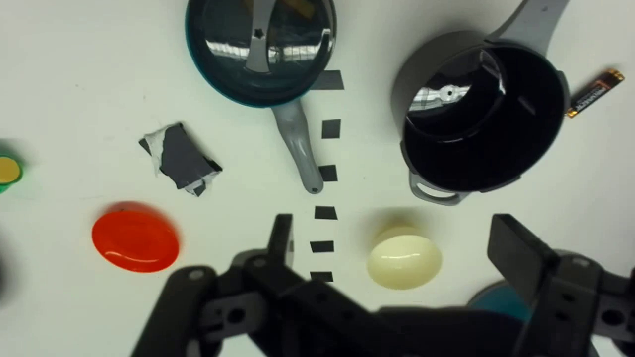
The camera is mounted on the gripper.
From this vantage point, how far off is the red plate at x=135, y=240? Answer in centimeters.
42.4 cm from the camera.

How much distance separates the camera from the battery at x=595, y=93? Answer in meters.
It's roughly 0.317 m from the lens.

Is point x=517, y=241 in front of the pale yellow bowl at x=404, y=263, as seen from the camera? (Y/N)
Y

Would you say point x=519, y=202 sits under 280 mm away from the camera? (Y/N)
N

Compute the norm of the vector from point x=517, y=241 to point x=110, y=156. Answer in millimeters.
Around 374 mm, point to point.

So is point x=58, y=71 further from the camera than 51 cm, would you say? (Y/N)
N

